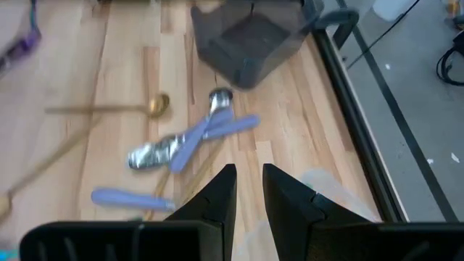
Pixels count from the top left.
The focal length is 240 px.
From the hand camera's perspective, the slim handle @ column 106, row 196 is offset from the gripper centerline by 110 millimeters down.
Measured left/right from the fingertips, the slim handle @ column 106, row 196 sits 156 millimeters to the left.
